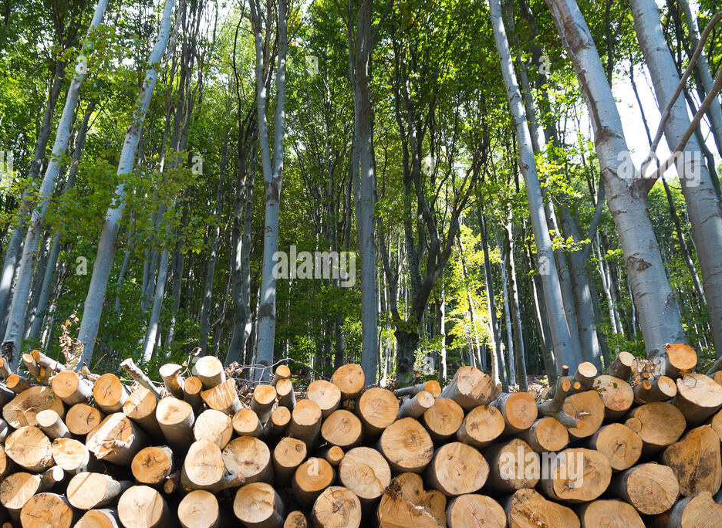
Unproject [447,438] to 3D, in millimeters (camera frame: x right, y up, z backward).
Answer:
(553, -1143, -3163)

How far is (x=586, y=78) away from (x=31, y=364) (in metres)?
5.17

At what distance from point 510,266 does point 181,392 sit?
56.9 feet

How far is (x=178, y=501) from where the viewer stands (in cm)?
294

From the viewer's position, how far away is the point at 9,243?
8881 mm

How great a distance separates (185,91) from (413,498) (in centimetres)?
1162

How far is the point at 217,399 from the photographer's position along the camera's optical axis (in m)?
3.09

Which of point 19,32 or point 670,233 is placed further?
point 670,233

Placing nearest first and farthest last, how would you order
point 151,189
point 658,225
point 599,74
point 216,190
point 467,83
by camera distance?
point 599,74 < point 151,189 < point 467,83 < point 216,190 < point 658,225

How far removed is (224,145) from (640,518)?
14.3 metres

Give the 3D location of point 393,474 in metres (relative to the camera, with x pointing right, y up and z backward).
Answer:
(0.20, -1.38, -3.11)

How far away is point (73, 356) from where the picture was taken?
327 cm

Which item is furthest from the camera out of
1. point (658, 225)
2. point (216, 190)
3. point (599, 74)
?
point (658, 225)

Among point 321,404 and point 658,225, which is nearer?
point 321,404

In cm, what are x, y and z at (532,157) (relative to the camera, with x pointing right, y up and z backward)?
(245, 151, -749)

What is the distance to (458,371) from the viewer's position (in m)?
3.20

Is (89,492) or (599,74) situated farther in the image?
(599,74)

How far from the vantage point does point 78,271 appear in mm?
12135

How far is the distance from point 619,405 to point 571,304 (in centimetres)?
653

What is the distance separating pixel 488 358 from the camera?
33.0m

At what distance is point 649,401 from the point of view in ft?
10.9

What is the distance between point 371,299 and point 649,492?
5313 mm

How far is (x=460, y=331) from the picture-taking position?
24227mm
